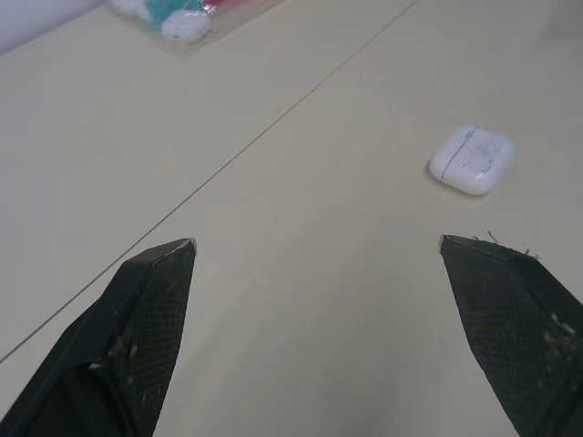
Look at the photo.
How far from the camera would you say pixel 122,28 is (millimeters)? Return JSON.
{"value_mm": 457}
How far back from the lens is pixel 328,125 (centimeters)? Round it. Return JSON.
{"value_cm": 30}
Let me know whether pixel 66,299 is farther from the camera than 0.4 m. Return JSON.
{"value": false}
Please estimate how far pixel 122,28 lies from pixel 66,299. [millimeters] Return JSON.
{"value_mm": 376}
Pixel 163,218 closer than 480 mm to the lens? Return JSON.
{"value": true}
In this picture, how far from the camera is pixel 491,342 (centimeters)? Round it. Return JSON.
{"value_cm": 8}
